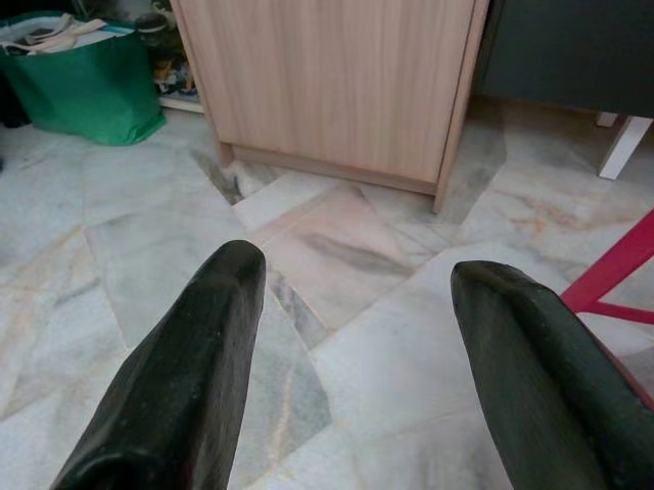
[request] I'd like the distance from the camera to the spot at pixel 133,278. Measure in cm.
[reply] Seen from the camera, the spot at pixel 133,278 lies at a depth of 85.5 cm.
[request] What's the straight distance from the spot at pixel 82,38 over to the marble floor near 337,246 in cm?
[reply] In the real scene, the spot at pixel 82,38 and the marble floor near 337,246 are separated by 87.7 cm, point to point.
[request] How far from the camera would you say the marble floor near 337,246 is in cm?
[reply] The marble floor near 337,246 has a depth from the camera of 88.7 cm.
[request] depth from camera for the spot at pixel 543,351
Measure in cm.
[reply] Along the camera's viewing axis, the spot at pixel 543,351 is 6.4 cm out.
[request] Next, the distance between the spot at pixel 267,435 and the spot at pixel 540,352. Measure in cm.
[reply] The distance of the spot at pixel 267,435 from the spot at pixel 540,352 is about 64.9 cm.
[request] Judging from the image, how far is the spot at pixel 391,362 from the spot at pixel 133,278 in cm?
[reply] As the crow flies, the spot at pixel 391,362 to the spot at pixel 133,278 is 55.0 cm.
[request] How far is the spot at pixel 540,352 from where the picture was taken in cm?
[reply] From the viewpoint of this photo, the spot at pixel 540,352 is 6.5 cm away.
